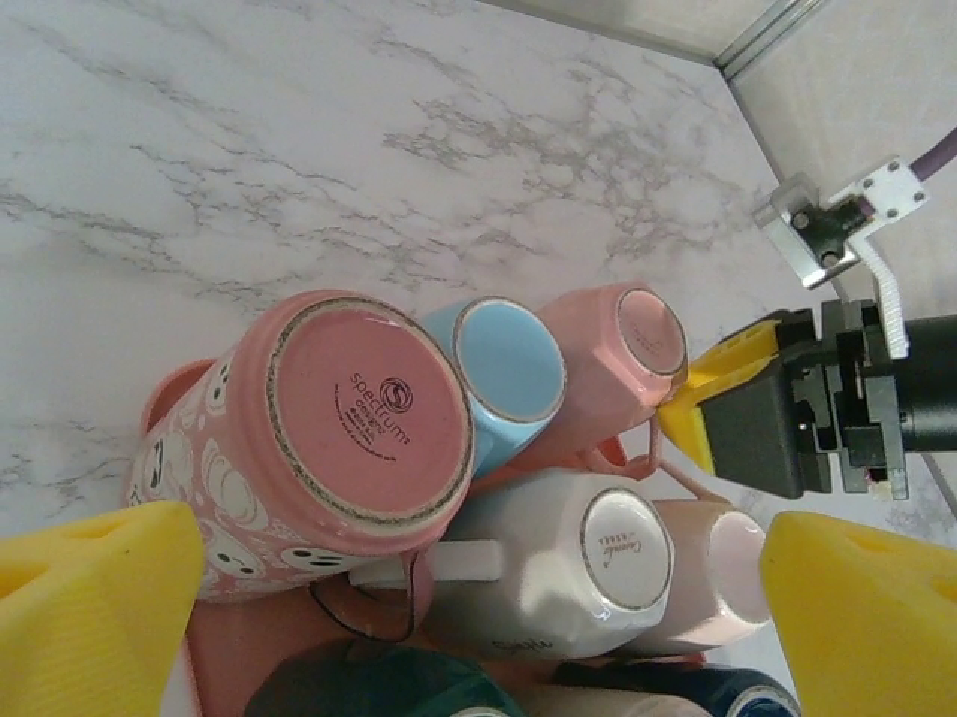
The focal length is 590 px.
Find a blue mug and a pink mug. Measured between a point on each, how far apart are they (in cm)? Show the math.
Blue mug: pixel (503, 351), depth ≈ 24.0 cm
Pink mug: pixel (619, 336), depth ≈ 26.8 cm
Difference across the image ≈ 5.5 cm
Depth difference = 26.8 - 24.0 = 2.8 cm
Distance = √(difference across the image² + depth difference²) = √(5.5² + 2.8²) = 6.2 cm
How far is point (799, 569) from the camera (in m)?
0.09
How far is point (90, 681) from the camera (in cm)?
7.1
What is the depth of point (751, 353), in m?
0.29
